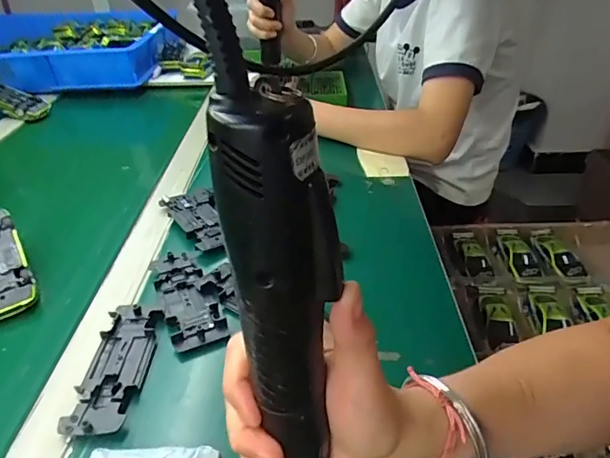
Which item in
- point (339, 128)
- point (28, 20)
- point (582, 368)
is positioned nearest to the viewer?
point (582, 368)

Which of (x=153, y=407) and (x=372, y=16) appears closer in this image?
(x=153, y=407)

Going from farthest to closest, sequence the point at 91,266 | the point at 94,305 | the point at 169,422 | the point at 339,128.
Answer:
the point at 339,128
the point at 91,266
the point at 94,305
the point at 169,422

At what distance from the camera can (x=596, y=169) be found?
1412 millimetres

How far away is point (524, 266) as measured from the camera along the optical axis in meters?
0.79

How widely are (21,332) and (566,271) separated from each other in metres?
0.79

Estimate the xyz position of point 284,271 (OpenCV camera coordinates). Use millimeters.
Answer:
(-8, 15, 172)

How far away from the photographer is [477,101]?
784mm

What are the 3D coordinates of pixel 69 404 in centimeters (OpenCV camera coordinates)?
(-17.3, 12.8, 34.3)

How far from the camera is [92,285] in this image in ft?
1.53

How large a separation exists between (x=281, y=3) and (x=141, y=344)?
1.887 feet

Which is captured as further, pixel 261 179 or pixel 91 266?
pixel 91 266

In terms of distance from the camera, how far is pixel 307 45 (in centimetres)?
86.7

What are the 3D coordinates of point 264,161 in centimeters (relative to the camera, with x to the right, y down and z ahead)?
(-1.3, -2.2, 15.0)

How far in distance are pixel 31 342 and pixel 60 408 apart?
0.10 metres

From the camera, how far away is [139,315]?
16.40 inches

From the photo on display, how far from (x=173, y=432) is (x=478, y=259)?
2.018ft

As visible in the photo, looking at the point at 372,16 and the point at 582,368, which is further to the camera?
the point at 372,16

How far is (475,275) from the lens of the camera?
76.6cm

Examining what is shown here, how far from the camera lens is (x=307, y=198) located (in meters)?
0.16

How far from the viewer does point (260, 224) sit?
0.528 feet

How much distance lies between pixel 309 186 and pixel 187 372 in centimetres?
26.6

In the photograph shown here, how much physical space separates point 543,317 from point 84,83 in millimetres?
939
